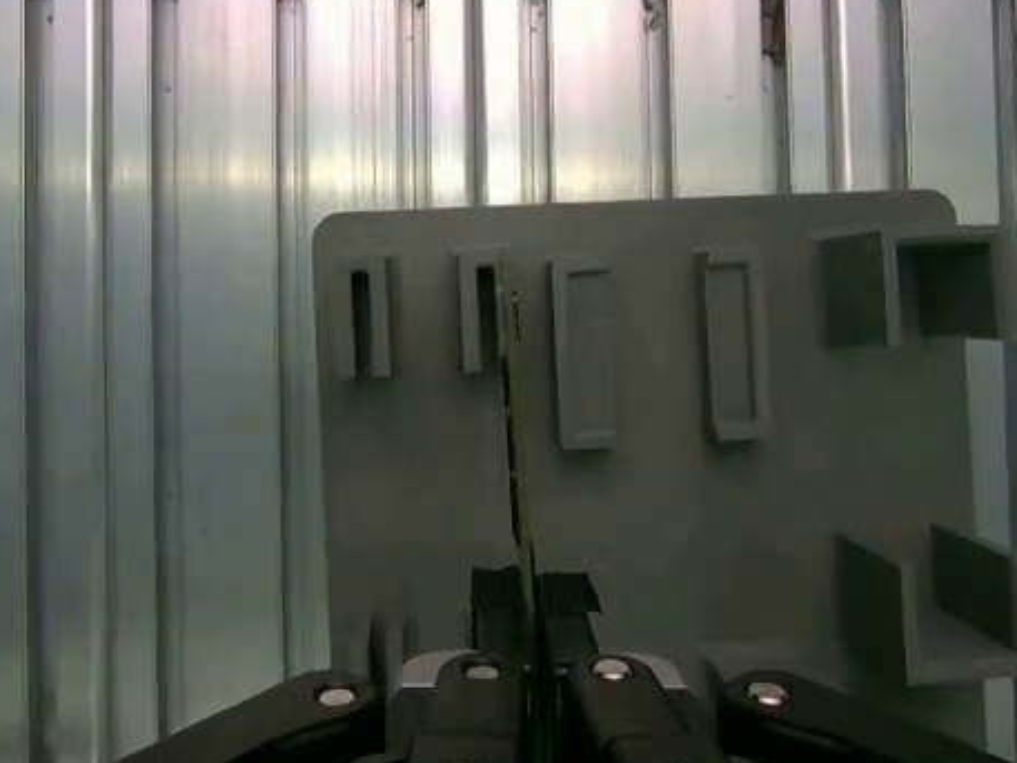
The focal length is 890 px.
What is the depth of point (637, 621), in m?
0.272
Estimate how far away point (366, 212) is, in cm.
27.4
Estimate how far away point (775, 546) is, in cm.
27.4
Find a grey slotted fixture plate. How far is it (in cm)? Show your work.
Position in the image: (744, 405)
Opposite edges: (325, 486), (968, 459)
Span in pixels = √((968 - 325)² + (486 - 459)²) = 644 px
Physical span ≈ 20.4 cm
Distance = focal length × physical span / span in pixels = 890 × 20.4 / 644 = 28.2 cm
